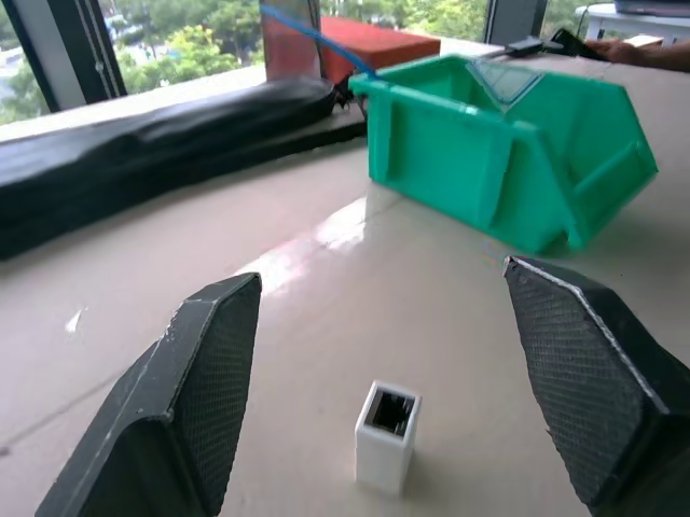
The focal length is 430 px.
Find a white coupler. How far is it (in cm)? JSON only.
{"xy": [388, 435], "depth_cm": 13.6}
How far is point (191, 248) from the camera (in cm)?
27.5
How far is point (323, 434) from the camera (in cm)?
16.7
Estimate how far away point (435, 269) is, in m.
0.256
